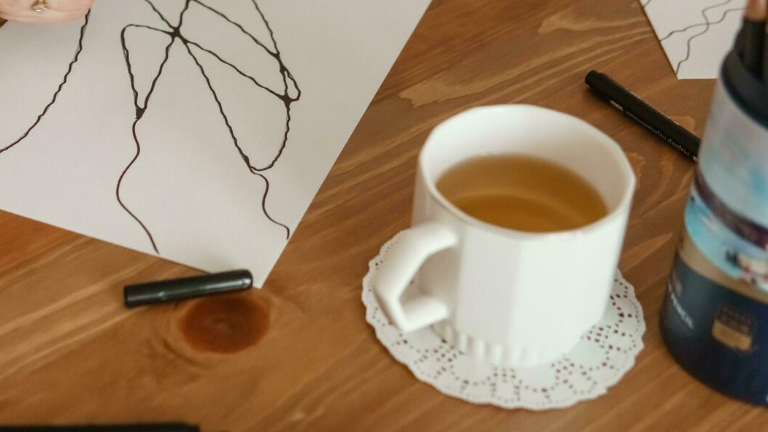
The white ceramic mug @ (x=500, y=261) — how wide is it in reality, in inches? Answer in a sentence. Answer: The white ceramic mug @ (x=500, y=261) measures 3.6 inches across.
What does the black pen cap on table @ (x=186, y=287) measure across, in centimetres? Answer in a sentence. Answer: The real width of the black pen cap on table @ (x=186, y=287) is roughly 1.0 centimetres.
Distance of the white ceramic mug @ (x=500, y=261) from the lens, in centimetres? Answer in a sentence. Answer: In camera coordinates, the white ceramic mug @ (x=500, y=261) has a depth of 58.9 centimetres.
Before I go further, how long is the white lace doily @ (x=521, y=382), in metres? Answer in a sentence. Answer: Taking its longest dimension, the white lace doily @ (x=521, y=382) measures about 0.111 metres.
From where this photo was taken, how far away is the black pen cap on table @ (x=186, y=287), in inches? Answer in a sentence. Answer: The black pen cap on table @ (x=186, y=287) has a depth from the camera of 26.4 inches.
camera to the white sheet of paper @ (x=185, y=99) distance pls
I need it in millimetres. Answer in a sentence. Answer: The distance between the lens and the white sheet of paper @ (x=185, y=99) is 780 millimetres.
